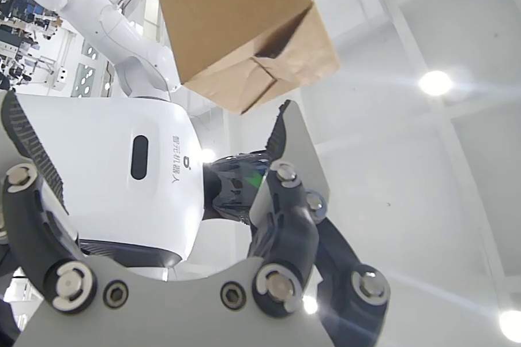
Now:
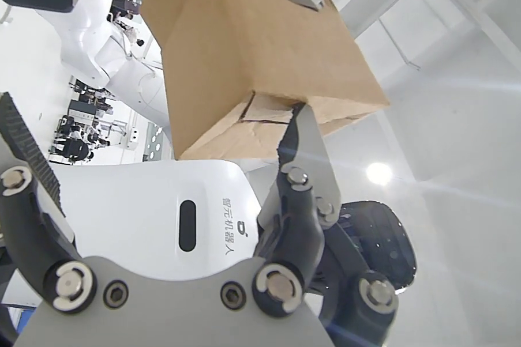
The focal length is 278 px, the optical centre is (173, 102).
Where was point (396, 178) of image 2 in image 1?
hidden
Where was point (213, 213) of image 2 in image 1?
[164, 148]
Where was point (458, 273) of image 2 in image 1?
[331, 218]
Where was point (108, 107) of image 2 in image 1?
[33, 42]
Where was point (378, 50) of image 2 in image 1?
hidden
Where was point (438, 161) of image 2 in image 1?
[332, 128]
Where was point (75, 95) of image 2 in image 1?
out of view
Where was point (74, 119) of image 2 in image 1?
out of view
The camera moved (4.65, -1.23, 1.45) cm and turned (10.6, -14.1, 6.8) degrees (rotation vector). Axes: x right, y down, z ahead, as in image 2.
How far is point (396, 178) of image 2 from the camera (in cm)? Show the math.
Match in image 1: hidden, so can't triangulate
Depth by eye ≈ 366.3 cm
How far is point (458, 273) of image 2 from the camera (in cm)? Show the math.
Match in image 1: (331, 218)
Lens distortion: too large to triangulate
Depth by eye ≈ 276.4 cm
